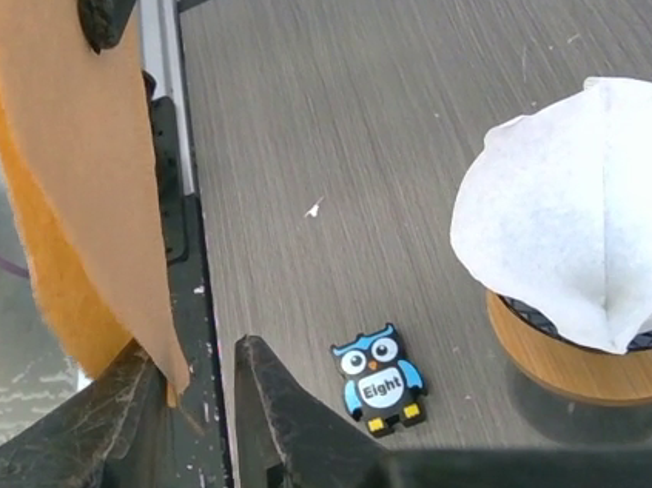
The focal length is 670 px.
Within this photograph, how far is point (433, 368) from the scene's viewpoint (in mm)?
476

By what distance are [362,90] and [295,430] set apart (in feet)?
1.815

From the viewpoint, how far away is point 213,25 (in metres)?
0.725

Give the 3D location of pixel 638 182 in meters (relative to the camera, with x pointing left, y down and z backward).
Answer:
(-0.114, -0.022, -0.270)

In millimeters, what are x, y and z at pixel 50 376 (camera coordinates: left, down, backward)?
(246, 119, -561)

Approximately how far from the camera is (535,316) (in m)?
0.260

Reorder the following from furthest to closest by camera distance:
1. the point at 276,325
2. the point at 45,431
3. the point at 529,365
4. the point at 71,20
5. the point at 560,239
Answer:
the point at 276,325 > the point at 529,365 > the point at 560,239 > the point at 71,20 > the point at 45,431

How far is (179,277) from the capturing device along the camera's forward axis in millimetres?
574

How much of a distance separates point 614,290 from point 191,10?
2.062ft

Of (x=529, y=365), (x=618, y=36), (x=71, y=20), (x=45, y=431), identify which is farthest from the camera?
(x=618, y=36)

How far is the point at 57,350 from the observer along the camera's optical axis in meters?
0.573

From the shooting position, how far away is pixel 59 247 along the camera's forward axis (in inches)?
4.03

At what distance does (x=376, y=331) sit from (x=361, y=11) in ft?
1.089

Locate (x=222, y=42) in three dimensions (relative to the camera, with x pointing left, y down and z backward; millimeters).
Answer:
(111, -214, -707)

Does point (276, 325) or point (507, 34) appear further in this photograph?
point (507, 34)

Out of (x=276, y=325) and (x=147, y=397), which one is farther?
(x=276, y=325)

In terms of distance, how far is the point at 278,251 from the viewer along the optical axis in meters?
0.559

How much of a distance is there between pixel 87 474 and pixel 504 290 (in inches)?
8.37

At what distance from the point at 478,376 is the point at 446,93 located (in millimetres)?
247

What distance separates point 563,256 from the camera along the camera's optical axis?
0.260 m

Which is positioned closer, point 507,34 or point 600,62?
point 600,62

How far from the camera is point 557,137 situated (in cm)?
28.5

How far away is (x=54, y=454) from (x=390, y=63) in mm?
583
